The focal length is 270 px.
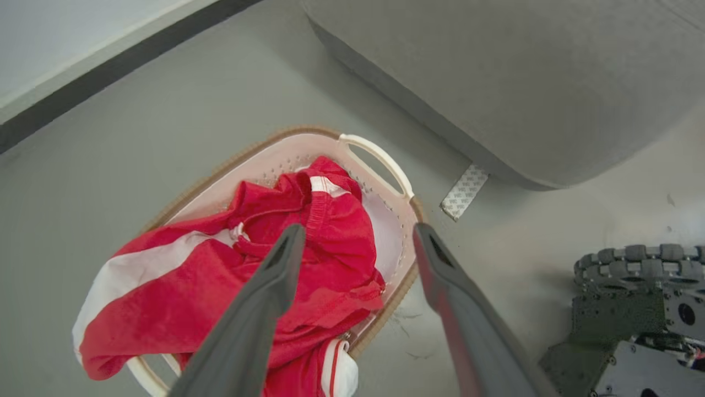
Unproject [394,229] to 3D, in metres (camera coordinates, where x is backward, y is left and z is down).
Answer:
(-0.362, -0.055, 0.025)

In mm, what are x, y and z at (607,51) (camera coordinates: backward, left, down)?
(-244, -244, -152)

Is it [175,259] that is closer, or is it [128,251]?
[128,251]

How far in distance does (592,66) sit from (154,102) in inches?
26.70

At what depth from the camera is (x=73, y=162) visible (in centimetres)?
45.1

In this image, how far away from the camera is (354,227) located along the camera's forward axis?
0.322 m

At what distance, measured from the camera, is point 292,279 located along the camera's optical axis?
3.52 inches

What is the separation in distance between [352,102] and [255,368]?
0.556 metres

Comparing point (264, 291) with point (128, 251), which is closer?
point (264, 291)

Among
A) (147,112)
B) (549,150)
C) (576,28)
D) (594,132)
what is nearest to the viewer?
(576,28)

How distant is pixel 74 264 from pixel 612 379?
69.4 cm

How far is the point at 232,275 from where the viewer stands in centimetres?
28.7

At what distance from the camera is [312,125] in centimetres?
33.8

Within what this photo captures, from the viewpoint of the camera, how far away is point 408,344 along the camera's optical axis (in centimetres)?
39.5

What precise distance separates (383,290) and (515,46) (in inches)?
12.28

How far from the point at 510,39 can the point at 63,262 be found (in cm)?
68.4

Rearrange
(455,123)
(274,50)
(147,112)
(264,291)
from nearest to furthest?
(264,291) < (455,123) < (147,112) < (274,50)

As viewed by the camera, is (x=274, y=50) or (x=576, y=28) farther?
(x=274, y=50)

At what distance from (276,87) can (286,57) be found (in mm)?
87

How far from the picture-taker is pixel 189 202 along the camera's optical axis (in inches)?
11.62

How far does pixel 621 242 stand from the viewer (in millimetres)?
488

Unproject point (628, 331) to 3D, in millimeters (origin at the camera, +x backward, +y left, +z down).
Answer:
(-271, -294, 130)

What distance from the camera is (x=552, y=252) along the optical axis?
0.473 metres
